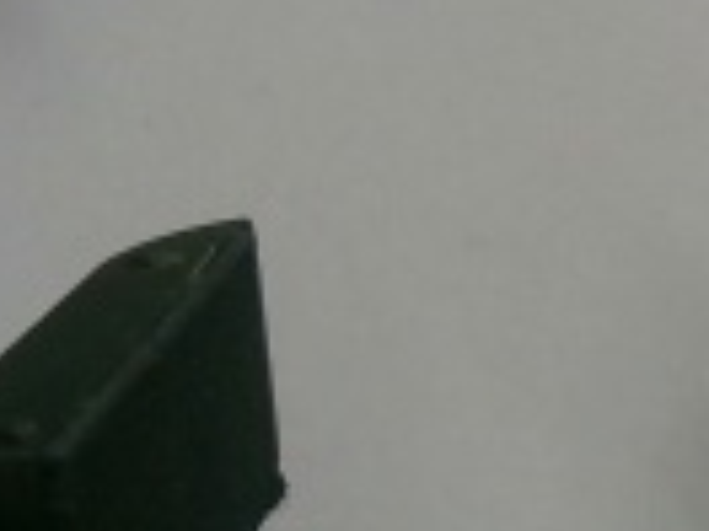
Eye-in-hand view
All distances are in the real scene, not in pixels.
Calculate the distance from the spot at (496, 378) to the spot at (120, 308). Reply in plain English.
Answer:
roughly 4.0 inches
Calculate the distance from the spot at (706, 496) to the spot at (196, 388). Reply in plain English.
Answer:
roughly 3.7 inches
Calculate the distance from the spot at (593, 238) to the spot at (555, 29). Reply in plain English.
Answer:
roughly 2.0 inches
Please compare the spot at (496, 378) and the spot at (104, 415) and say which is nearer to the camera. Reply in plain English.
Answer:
The spot at (104, 415).
